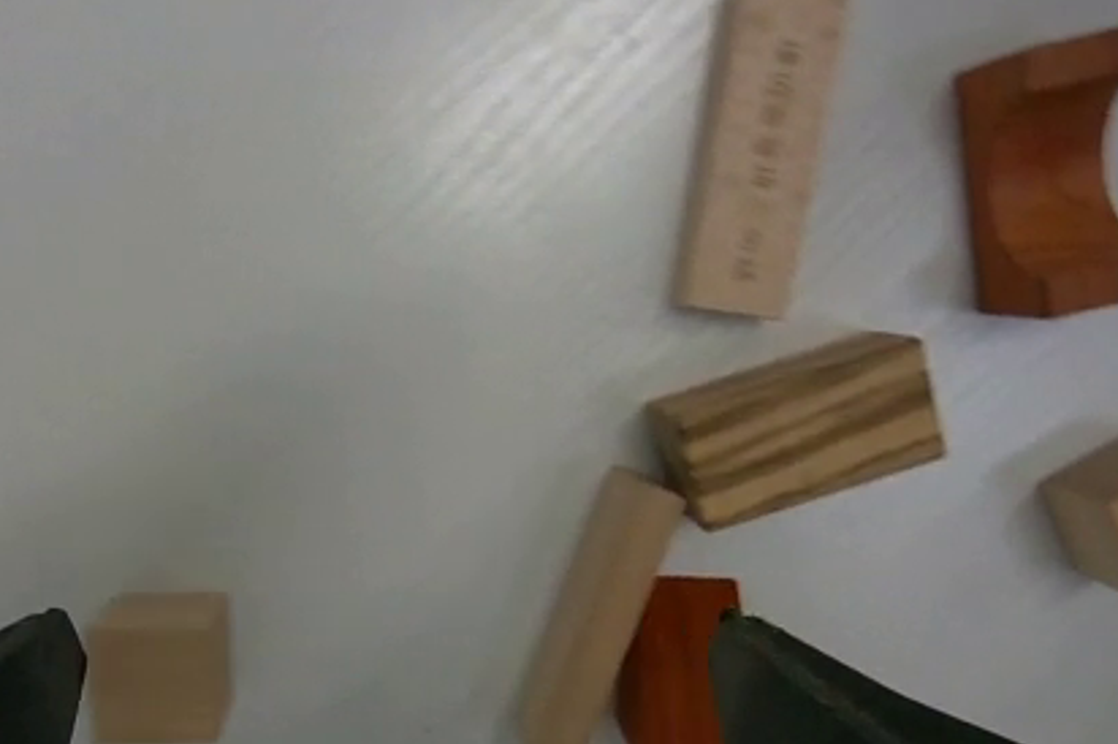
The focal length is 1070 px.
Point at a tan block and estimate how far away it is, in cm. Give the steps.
Pixel: (158, 647)
Endpoints: (157, 595), (162, 741)
Size in the image = sqrt((162 - 157)^2 + (741 - 595)^2) = 146 px
Real size: about 3.7 cm
Depth = focal length * real size / size in the image = 1070 * 3.7 / 146 = 27.1 cm
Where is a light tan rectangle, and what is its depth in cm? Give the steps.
Pixel: (785, 31)
Endpoints: (706, 138), (818, 160)
Size in the image = sqrt((818 - 706)^2 + (160 - 138)^2) = 114 px
Real size: about 2.7 cm
Depth = focal length * real size / size in the image = 1070 * 2.7 / 114 = 25.3 cm
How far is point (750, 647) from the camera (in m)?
0.13
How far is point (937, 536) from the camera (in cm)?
28.2
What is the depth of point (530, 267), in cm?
26.3
